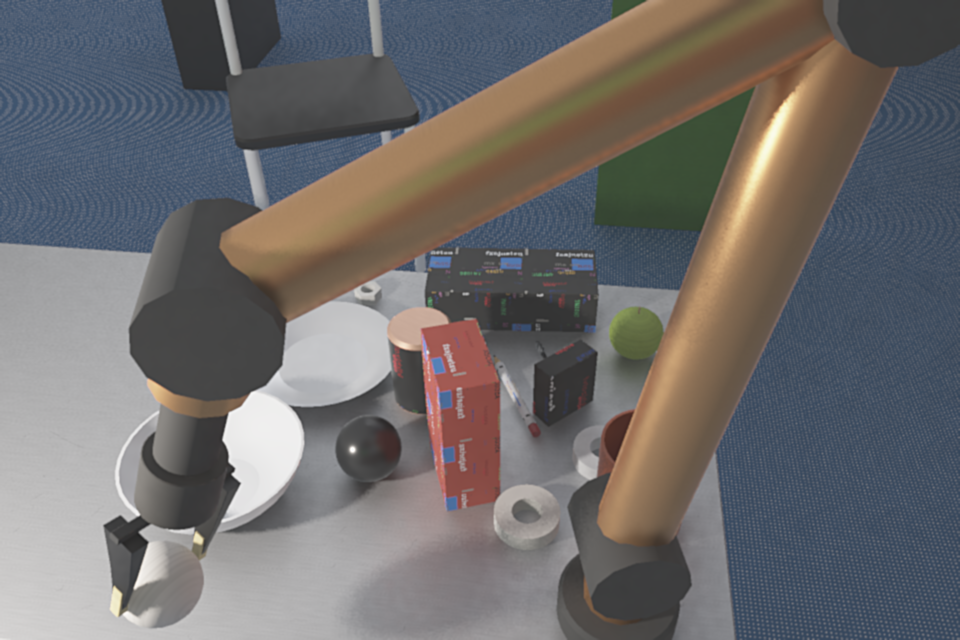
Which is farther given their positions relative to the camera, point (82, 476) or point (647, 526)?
point (82, 476)

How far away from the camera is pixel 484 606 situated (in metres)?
0.788

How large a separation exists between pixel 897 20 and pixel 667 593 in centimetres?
47.1

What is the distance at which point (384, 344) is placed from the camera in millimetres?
1057

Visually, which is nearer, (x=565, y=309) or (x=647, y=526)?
(x=647, y=526)

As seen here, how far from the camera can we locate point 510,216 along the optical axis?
2.476 m

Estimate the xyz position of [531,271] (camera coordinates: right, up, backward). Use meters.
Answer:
(0.068, 0.064, -1.091)

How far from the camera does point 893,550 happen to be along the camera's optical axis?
1562mm

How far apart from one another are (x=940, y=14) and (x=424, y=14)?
12.027 ft

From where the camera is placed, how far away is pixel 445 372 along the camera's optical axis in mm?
781

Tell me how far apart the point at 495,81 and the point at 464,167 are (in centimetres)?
291.7

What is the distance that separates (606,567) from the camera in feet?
2.167

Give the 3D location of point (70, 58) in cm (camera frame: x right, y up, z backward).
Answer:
(-171.0, 109.2, -346.6)

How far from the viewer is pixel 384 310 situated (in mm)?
1135

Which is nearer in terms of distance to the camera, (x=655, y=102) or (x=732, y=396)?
(x=655, y=102)

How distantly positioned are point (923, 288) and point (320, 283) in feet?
6.966

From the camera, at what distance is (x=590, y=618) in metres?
0.738

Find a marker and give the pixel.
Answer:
(517, 398)
